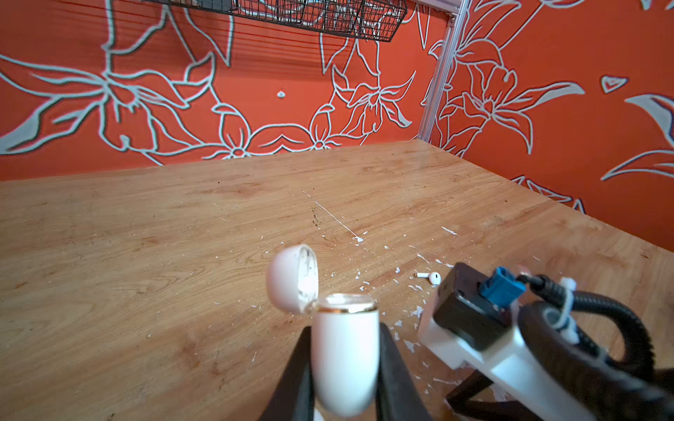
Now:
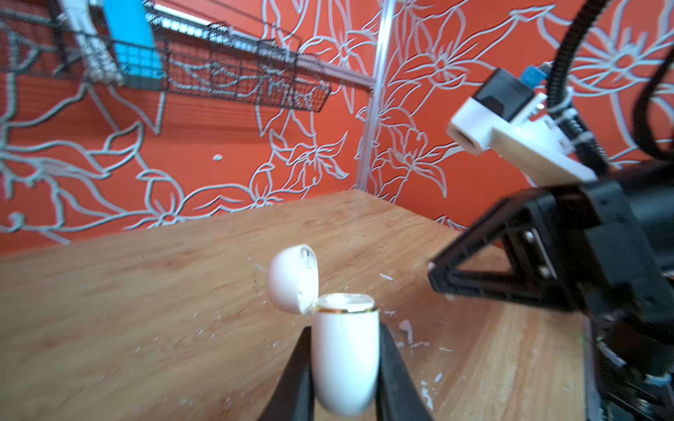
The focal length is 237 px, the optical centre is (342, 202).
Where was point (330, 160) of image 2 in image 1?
[393, 105]
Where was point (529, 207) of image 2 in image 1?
moved
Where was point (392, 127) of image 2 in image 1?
[473, 66]
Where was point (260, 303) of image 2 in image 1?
[319, 236]
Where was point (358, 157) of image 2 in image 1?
[425, 103]
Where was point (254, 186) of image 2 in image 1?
[314, 127]
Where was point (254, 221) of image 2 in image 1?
[313, 162]
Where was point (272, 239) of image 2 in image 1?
[330, 180]
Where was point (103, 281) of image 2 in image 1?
[188, 199]
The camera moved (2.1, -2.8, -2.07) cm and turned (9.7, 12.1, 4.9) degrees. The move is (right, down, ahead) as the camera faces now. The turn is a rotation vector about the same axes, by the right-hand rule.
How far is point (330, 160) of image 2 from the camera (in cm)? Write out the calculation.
Same point in image 1: (393, 105)
Lens distortion: small, but non-square pixels can throw off triangulation
Depth ≈ 88.8 cm
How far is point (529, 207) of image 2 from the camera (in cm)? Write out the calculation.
Same point in image 1: it moved, so can't triangulate
Depth ≈ 14.1 cm
